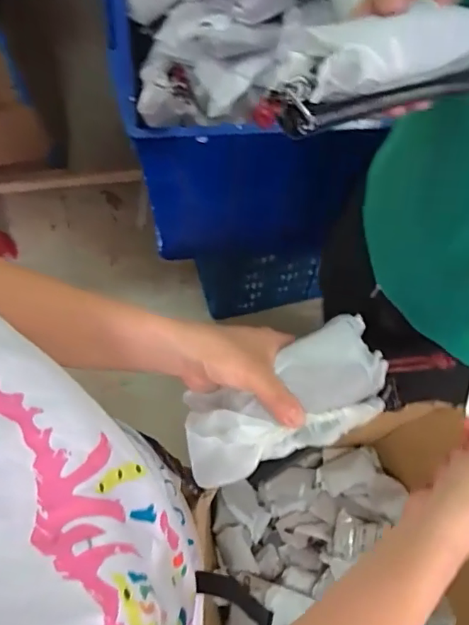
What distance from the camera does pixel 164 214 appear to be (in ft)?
3.42

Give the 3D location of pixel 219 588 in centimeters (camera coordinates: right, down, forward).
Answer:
(-1.3, 23.6, 40.9)

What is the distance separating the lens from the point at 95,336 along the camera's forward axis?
0.43 meters

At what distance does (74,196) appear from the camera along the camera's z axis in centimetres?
160.7

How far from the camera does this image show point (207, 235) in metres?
1.06

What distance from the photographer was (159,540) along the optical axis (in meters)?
0.31

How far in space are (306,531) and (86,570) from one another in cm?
100.4

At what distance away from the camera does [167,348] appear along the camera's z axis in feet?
1.37

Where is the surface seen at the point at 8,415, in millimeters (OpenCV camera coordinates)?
(-107, 52, 254)

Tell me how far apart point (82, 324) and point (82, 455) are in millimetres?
170

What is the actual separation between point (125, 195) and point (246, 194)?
742mm

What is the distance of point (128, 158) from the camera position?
151.3 centimetres

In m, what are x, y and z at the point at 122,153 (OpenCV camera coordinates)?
(-0.286, -0.399, 1.502)

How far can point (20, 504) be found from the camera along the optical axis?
233 millimetres

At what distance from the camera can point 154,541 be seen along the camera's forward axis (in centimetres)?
30.7

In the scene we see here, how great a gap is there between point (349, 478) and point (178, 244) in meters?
0.65

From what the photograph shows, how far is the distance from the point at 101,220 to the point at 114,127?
0.984 ft

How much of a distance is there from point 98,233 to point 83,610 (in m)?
1.53
